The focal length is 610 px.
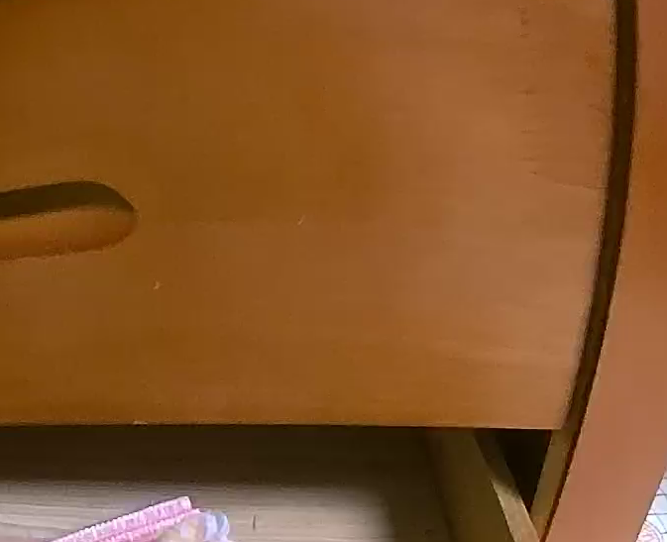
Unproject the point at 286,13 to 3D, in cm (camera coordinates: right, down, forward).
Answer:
(-0.9, -7.0, 15.4)

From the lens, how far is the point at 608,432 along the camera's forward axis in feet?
0.64

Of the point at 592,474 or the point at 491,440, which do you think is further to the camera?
the point at 491,440

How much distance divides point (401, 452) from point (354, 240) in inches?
8.12

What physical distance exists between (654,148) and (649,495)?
0.13 metres

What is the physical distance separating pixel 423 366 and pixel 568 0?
4.84 inches

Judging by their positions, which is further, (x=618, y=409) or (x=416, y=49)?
(x=618, y=409)

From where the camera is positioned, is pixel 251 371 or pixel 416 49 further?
pixel 251 371

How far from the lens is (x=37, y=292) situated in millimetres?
174

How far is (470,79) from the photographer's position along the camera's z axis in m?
0.16

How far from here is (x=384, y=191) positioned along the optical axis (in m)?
0.17

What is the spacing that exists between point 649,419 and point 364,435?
7.74 inches

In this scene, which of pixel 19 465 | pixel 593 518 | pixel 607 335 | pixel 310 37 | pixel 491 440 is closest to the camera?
pixel 310 37

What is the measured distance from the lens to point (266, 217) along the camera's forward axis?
17.3 centimetres

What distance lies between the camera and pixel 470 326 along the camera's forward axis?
0.19m

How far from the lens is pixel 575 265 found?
181mm

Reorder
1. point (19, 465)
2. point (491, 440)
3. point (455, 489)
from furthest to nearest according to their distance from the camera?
1. point (19, 465)
2. point (455, 489)
3. point (491, 440)

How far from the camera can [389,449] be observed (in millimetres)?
347

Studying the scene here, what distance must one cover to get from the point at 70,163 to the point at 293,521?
0.684ft

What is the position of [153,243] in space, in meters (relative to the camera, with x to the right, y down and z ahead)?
(-0.051, -0.009, 0.172)

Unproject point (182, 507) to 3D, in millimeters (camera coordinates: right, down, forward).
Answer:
(-70, 110, 262)

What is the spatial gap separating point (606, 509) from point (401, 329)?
111 millimetres

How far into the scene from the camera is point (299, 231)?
0.17 metres
